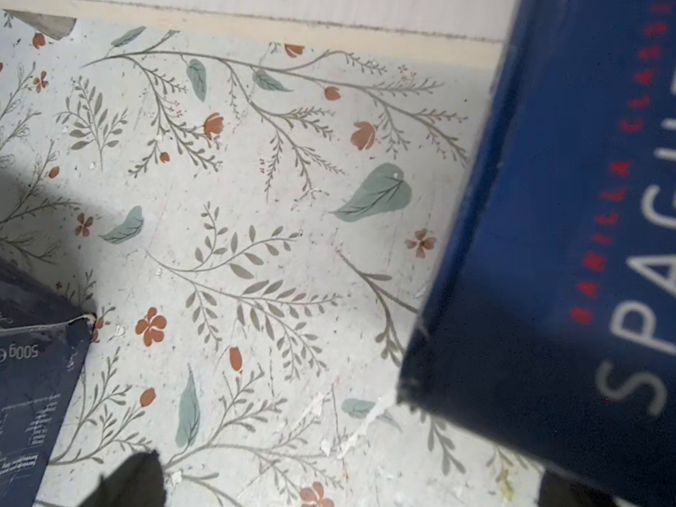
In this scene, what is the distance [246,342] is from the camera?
21.1cm

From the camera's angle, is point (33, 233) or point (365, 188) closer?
point (365, 188)

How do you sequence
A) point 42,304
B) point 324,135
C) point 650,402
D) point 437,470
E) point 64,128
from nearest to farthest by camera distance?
point 650,402, point 437,470, point 324,135, point 42,304, point 64,128

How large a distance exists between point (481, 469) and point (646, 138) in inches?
5.26

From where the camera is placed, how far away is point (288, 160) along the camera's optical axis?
8.30 inches

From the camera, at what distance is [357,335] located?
19.2 centimetres

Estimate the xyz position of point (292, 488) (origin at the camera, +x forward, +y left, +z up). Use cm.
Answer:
(19.7, 1.8, -8.5)

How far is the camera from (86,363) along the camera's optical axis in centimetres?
24.2

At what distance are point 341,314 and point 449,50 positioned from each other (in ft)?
0.346

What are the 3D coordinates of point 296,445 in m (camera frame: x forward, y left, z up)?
(0.198, 0.016, -0.070)

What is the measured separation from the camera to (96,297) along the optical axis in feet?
0.802

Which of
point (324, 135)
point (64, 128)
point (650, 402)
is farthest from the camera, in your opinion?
point (64, 128)

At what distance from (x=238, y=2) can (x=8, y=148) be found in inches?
8.22

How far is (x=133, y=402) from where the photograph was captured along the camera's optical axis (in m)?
0.230

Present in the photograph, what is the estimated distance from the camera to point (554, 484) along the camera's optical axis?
0.096 meters

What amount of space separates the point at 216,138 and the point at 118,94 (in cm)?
7.1

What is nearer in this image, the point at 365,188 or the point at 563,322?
the point at 563,322

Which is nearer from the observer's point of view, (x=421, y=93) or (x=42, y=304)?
(x=421, y=93)

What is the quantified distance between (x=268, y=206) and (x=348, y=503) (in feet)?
0.379

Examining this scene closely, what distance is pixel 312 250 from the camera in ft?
0.664

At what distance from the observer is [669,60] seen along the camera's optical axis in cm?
6.9

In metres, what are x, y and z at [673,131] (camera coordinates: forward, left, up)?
(0.068, -0.050, 0.017)

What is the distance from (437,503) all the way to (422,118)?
13.4 cm
